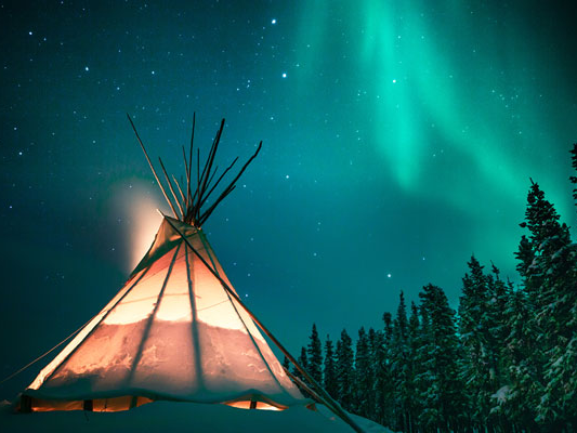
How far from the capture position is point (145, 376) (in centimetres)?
355

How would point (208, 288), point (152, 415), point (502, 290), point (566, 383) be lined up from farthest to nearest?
point (502, 290) > point (566, 383) > point (208, 288) > point (152, 415)

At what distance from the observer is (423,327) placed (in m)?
24.6

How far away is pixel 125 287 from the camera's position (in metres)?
5.31

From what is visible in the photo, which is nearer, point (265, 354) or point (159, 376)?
point (159, 376)

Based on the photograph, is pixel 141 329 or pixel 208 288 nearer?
pixel 141 329

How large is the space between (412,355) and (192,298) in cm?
2471

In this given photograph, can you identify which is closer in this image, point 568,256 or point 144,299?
point 144,299

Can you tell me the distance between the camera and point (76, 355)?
3831mm

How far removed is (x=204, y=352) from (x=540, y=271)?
15.4m

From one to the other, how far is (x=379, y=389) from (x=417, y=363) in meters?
9.11

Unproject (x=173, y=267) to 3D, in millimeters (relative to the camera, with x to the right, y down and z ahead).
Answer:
(-2060, 929, 5414)

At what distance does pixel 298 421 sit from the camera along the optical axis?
3.25 m

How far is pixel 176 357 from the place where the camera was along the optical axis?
3.88 meters

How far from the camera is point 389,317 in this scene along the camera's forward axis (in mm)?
31139

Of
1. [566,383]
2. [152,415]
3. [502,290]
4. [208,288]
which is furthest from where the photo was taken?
[502,290]

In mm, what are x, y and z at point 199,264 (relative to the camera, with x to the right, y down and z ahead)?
(-1657, 903, 5639)

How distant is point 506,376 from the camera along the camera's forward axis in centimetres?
1854

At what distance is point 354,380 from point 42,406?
38.5 metres

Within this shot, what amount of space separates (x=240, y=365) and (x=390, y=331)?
96.2 feet

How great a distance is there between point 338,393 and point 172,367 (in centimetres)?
3426

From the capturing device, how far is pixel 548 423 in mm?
12850

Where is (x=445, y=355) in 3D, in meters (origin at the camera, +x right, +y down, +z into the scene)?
(10.13, 9.08, 20.47)
